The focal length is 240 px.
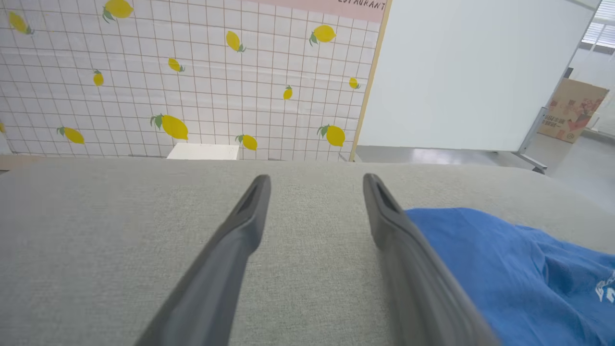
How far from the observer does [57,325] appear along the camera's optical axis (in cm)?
15.9

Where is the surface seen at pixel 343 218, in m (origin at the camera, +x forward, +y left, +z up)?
(0.291, -0.049, -0.068)

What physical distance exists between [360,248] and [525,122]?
1609mm

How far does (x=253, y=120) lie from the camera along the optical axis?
2.824 ft

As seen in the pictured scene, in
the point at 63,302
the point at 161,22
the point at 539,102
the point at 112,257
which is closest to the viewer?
the point at 63,302

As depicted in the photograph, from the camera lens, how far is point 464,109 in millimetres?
1173

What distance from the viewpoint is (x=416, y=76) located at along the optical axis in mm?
1039

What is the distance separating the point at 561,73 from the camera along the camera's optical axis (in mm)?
1150

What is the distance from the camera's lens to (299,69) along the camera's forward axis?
793mm

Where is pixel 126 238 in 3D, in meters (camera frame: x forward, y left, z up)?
(0.232, 0.179, -0.075)

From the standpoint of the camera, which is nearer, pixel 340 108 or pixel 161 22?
pixel 161 22

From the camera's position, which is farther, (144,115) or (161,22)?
(144,115)

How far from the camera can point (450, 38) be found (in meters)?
0.97

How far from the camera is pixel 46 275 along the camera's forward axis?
189 mm

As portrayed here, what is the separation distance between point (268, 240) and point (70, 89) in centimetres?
89.3

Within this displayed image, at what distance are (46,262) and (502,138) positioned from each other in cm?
178.9

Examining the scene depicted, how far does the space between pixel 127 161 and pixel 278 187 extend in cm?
24.8

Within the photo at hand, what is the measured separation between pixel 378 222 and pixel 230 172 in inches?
12.15

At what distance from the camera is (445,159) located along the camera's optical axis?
132.2cm

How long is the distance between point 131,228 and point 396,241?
0.897 ft

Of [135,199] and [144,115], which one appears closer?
[135,199]

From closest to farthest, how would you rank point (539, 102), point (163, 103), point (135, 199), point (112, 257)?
point (112, 257) → point (135, 199) → point (163, 103) → point (539, 102)

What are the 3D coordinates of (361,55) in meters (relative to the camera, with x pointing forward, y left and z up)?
(0.799, -0.193, 0.368)
